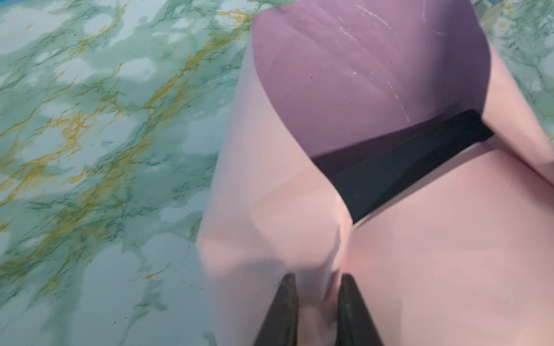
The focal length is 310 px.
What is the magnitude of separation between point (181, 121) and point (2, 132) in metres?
0.142

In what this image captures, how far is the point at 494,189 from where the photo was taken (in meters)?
0.104

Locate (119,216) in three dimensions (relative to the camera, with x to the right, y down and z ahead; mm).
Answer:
(-115, 27, 253)

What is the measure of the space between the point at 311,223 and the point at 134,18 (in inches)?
12.87

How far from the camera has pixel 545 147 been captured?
9.6 centimetres

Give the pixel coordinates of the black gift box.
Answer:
(405, 162)

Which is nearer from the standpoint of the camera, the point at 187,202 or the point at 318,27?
the point at 318,27

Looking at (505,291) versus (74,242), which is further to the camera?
(74,242)

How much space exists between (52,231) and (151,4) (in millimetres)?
228

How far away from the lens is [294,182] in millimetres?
98

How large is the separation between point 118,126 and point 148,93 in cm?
3.8

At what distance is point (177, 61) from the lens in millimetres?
306

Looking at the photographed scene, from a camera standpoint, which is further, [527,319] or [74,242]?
[74,242]

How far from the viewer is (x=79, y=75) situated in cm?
30.1

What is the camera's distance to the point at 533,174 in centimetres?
10.4

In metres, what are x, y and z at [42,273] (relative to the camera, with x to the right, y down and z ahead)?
(-0.154, 0.059, 0.240)

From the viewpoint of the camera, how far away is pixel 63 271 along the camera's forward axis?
0.241m

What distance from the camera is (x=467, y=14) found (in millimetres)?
90
